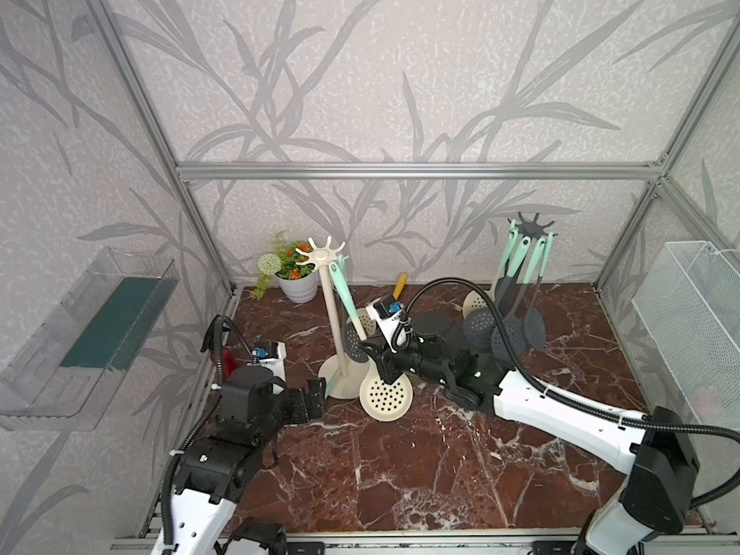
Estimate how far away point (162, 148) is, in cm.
89.2
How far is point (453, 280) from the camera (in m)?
0.630
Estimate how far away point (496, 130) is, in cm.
90.8
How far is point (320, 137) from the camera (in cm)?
91.7
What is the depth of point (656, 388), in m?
1.031
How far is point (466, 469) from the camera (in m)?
0.868
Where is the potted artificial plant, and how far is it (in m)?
(297, 283), 1.090 m
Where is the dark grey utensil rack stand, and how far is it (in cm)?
(538, 230), 77.5 cm
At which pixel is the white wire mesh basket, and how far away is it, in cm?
(737, 358), 63.0 cm
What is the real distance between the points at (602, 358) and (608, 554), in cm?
55.9
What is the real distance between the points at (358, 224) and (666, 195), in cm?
78.5
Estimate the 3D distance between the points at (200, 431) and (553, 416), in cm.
46.7
